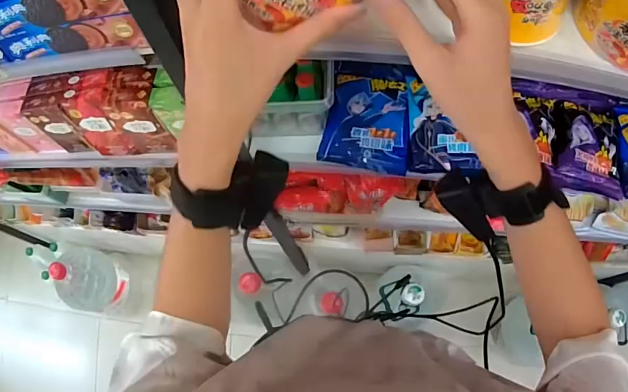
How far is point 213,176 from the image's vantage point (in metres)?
0.323

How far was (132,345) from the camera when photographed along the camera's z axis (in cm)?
38.8

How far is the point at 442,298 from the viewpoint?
4.225 feet

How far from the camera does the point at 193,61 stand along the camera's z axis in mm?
288

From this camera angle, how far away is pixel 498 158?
304mm

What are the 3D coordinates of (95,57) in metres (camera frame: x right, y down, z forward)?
(-0.237, -0.152, 0.418)

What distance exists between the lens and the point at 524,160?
11.95 inches

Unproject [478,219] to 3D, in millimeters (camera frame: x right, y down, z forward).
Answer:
(143, 19, 366)

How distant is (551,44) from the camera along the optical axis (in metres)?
0.379

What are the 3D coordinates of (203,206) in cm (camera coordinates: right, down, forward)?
(-8.6, 0.7, 33.2)

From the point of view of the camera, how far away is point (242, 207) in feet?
1.152

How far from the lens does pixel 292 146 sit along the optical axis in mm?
688
